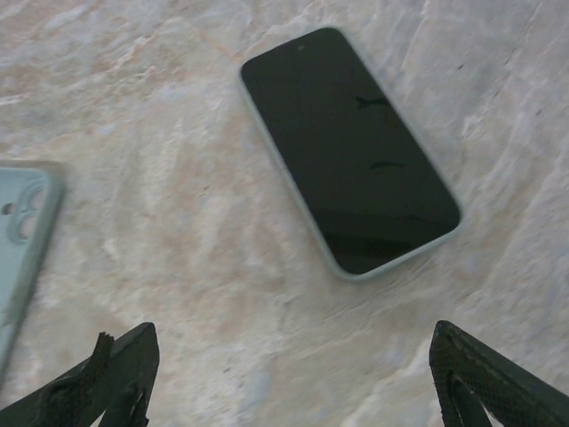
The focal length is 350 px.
**What's the depth of the pale grey-green rubbery phone case seen at (30, 191) in this frame? I need it in inches.**
Around 8.3in.

**The pale grey-green rubbery phone case seen at (30, 191), left of the hand or right of it?**
Left.

